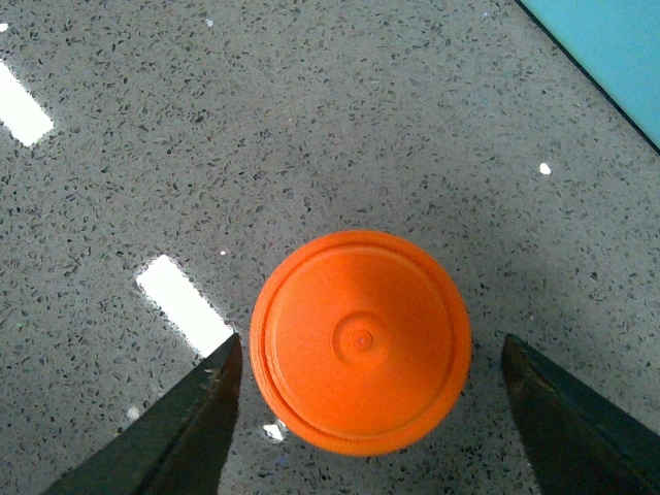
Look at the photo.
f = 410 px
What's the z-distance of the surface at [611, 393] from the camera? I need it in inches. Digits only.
6.2
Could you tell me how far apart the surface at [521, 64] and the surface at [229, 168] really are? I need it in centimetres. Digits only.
13.2
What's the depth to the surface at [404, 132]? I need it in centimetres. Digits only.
17.1
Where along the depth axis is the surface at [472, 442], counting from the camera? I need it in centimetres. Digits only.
15.5
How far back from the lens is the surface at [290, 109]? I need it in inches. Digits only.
6.7
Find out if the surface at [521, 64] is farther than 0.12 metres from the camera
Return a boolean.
true
